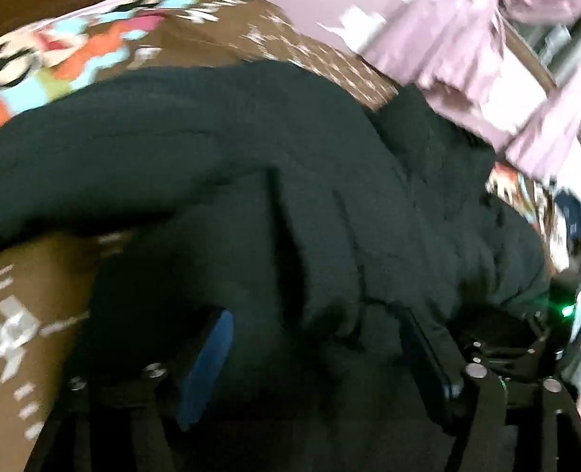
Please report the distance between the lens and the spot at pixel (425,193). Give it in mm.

346 mm

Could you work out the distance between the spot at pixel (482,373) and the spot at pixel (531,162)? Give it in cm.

135.1 cm

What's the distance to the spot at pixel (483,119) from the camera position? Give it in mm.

914 mm

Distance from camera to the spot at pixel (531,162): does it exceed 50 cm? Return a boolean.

true

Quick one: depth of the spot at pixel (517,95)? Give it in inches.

31.2 in

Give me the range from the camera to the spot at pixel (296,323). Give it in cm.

15.6 cm

